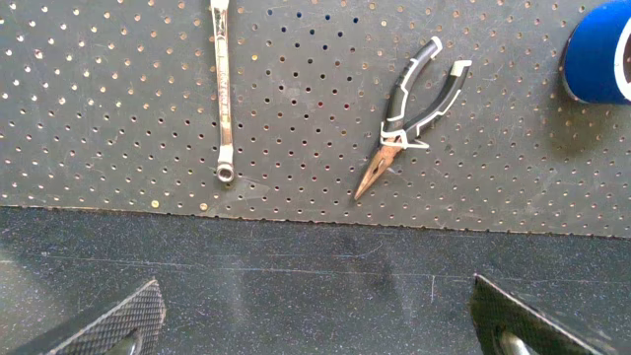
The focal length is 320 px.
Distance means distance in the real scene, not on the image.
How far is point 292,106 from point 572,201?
334 millimetres

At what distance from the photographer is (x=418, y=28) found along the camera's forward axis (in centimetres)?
29.3

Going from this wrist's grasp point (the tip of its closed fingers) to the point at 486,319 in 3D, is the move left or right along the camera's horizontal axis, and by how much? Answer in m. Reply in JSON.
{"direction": "right", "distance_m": 0.046}

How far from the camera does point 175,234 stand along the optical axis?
0.328m

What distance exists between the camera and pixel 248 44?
29.4cm

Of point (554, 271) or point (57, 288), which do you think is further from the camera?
point (554, 271)

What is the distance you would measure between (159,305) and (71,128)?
29.9cm

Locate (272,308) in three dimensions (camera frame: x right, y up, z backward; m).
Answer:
(-0.030, -0.107, -0.263)

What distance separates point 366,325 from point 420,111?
0.208 metres

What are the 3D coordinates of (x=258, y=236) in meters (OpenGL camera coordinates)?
(-0.053, -0.061, -0.337)

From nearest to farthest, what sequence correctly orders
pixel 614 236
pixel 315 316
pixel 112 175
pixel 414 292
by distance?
pixel 315 316 → pixel 414 292 → pixel 112 175 → pixel 614 236

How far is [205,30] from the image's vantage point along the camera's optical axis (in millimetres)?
288

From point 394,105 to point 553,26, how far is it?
0.531 feet

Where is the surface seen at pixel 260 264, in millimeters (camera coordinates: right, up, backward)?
(-45, -82, -303)

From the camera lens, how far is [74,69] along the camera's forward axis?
0.295 m

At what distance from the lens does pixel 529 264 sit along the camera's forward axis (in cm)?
32.9

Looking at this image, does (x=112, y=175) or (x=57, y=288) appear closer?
(x=57, y=288)

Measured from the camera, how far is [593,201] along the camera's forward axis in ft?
1.182

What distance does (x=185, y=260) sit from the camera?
0.981 ft

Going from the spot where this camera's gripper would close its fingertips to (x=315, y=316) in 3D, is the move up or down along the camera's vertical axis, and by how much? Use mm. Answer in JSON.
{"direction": "down", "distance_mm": 76}

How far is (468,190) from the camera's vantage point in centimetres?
35.3

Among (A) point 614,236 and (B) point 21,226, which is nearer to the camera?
(B) point 21,226

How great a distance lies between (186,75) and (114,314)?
0.266 metres

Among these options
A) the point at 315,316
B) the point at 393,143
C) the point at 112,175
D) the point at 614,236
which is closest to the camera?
the point at 315,316

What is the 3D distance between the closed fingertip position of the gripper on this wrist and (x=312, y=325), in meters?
0.176

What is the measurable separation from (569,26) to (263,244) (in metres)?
0.358

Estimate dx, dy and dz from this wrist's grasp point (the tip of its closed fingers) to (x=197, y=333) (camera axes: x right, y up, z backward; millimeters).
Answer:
(-84, -81, -142)
